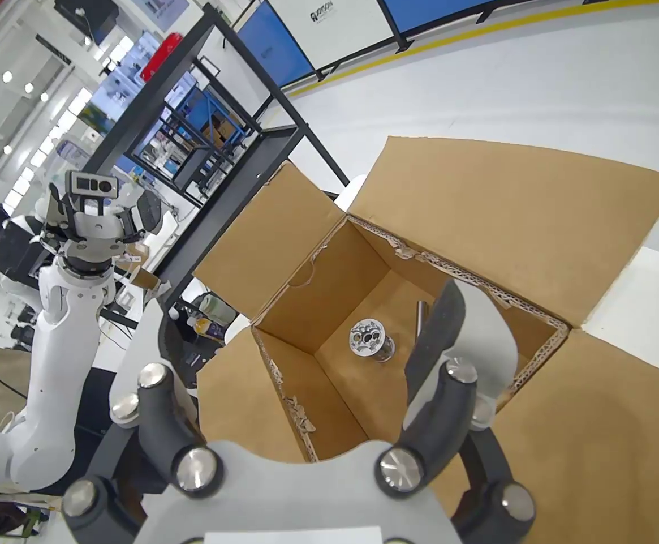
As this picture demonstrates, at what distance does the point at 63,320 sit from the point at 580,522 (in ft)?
2.00

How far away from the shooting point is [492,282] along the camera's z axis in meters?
0.23

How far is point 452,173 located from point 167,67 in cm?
66.7

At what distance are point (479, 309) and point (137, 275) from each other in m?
0.96

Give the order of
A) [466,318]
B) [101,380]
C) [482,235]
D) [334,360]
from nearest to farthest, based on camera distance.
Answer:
1. [466,318]
2. [482,235]
3. [334,360]
4. [101,380]

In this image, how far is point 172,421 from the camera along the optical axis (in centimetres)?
6.4

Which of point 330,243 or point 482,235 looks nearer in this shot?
point 482,235

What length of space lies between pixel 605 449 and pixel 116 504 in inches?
8.51

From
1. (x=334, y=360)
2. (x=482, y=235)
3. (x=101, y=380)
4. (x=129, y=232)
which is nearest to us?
(x=482, y=235)

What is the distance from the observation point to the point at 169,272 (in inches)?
33.21

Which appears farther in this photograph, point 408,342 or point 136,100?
point 136,100

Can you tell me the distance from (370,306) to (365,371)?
0.11 meters

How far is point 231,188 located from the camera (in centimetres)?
90.4

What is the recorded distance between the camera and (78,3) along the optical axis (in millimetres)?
1982

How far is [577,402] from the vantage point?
6.24 inches

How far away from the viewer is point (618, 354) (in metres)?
0.16

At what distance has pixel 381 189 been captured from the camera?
370 mm

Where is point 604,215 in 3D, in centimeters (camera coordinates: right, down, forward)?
(19.2, -3.9, 18.7)

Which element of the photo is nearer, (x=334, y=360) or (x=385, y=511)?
(x=385, y=511)

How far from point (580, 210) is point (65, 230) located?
530 millimetres

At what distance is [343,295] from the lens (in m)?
0.48

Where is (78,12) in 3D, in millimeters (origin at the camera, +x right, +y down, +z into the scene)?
(-2196, -2289, 2013)

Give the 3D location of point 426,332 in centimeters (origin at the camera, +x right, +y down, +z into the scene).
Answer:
(3.4, 2.2, 9.7)
